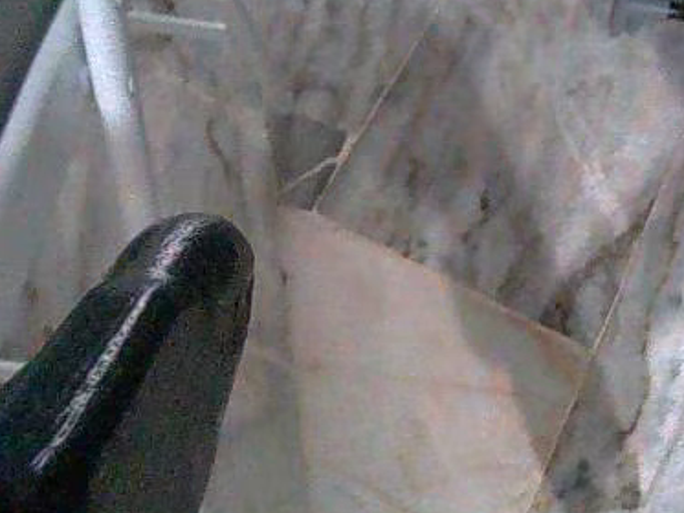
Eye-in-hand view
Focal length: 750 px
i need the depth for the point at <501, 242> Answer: It's 28.5 in away.
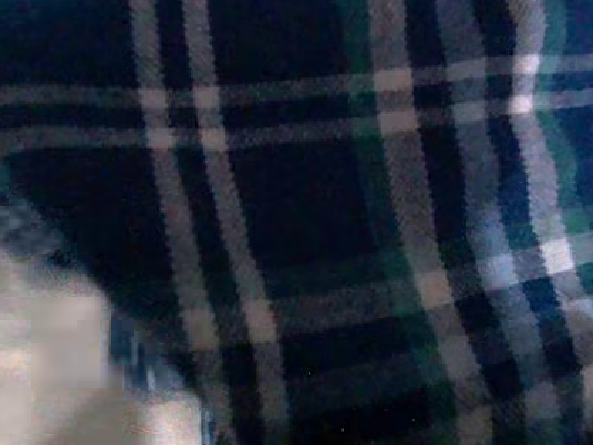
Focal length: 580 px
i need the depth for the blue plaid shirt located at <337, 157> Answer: It's 2.4 in away.
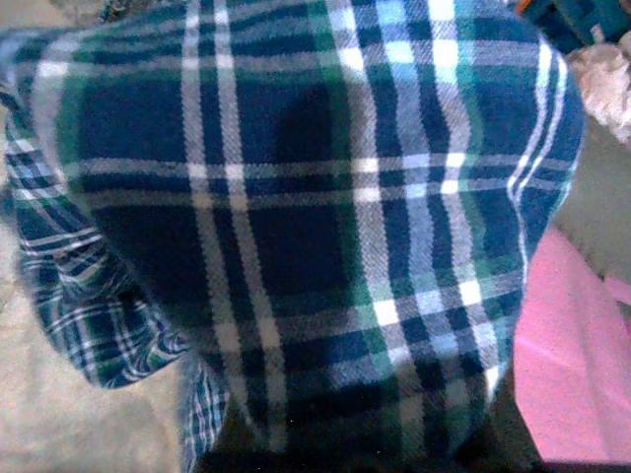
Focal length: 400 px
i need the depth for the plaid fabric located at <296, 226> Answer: It's 2.5 in away.
